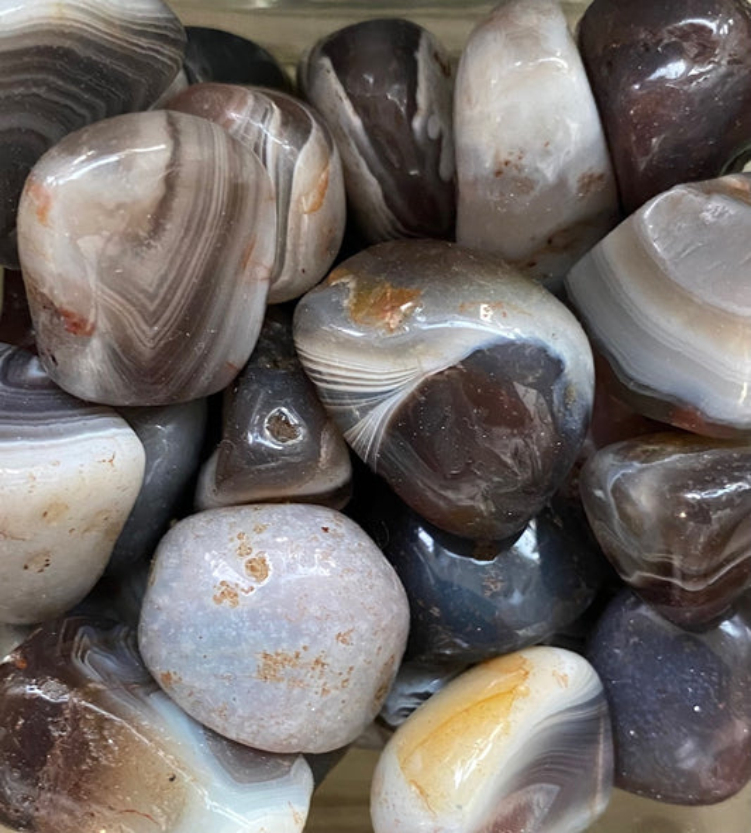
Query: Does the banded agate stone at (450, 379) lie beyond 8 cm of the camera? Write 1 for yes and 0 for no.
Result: 1
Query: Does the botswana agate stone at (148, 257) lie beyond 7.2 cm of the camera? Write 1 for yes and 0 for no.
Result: 1
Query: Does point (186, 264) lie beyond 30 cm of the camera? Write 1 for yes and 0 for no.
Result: 0
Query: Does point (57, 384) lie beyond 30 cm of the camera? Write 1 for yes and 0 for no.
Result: 0
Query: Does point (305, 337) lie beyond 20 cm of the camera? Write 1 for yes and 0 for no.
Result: 0
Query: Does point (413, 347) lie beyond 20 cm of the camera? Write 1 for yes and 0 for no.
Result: 0
